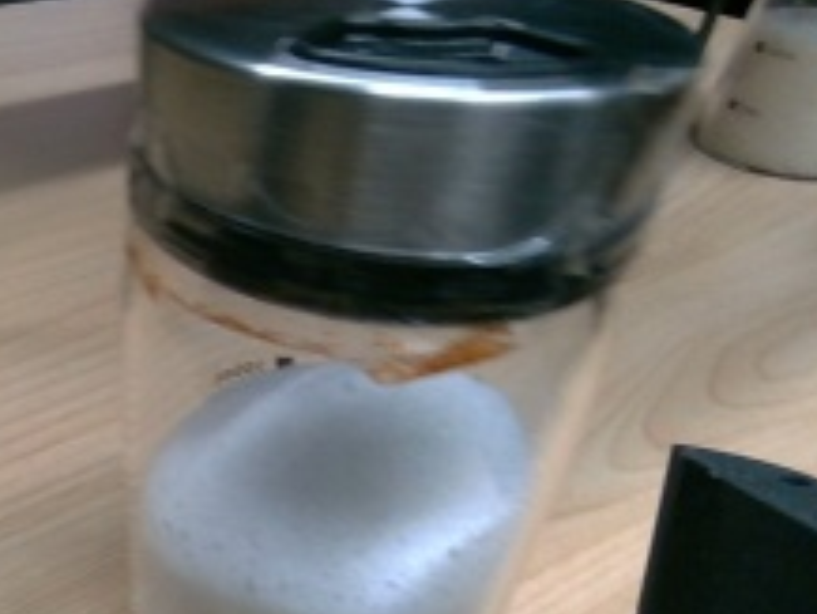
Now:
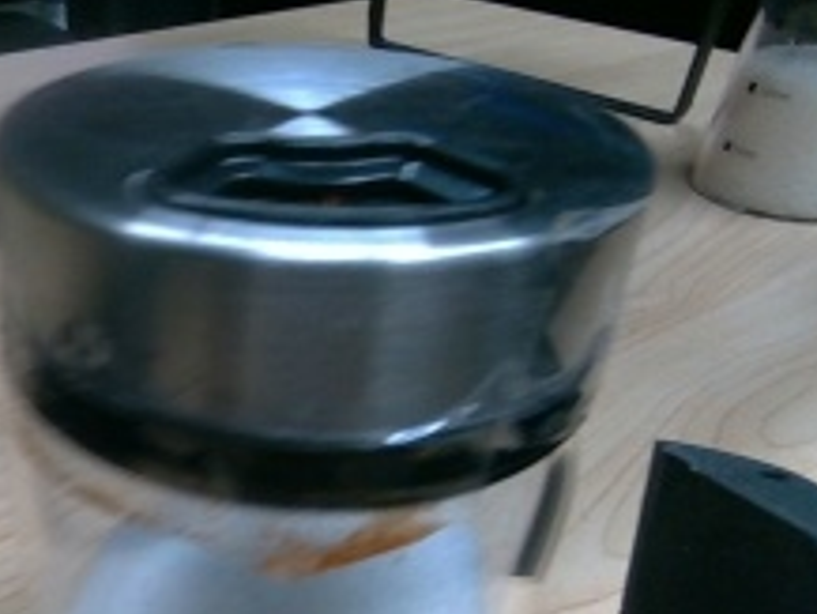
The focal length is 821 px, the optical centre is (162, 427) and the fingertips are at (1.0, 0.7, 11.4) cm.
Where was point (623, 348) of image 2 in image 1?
[634, 283]
